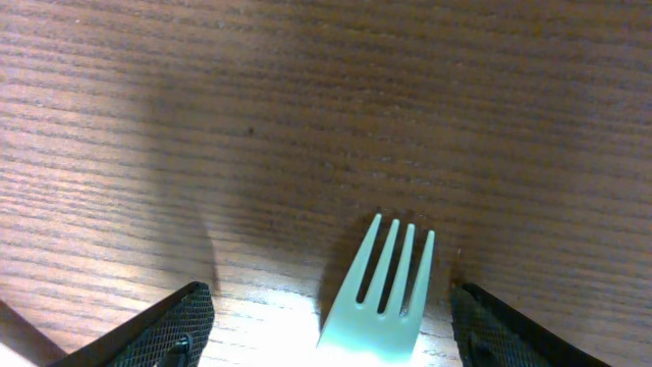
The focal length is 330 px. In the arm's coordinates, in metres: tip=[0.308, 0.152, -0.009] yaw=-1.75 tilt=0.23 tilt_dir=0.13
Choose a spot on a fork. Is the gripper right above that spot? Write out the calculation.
Fork: pixel (368, 336)
Where the gripper would land: (324, 301)
Error right in the picture ≈ 0.012 m
Error up in the picture ≈ -0.006 m
Picture right, in the arm's axes = (cos(yaw), sin(yaw)) = (cos(-1.75), sin(-1.75)) = (-0.178, -0.984)
Picture up, in the arm's axes = (-sin(yaw), cos(yaw)) = (0.984, -0.178)
Move = error right * picture right + error up * picture up = 0.012 * (-0.178, -0.984) + (-0.006) * (0.984, -0.178) = (-0.008, -0.011) m
Target = tip + move = (0.308, 0.152) + (-0.008, -0.011) = (0.300, 0.141) m
Distance to move = sqrt((-0.008)^2 + (-0.011)^2) = 0.014 m
Lined up (within 0.02 m)? 0.014 < 0.02, so yes
